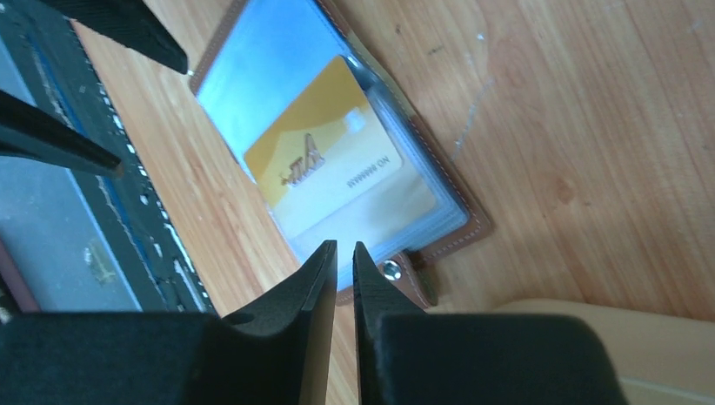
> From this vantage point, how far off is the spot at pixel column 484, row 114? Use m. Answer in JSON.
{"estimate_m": 0.142}
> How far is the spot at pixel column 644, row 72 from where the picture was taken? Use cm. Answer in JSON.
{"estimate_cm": 11.3}
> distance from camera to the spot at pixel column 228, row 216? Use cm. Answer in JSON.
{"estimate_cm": 24.9}
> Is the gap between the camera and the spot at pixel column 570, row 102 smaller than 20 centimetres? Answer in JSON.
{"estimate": true}
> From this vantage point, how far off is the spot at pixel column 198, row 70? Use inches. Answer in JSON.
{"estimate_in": 8.0}
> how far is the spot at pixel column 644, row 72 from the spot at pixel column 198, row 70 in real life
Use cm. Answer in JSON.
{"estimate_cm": 20.0}
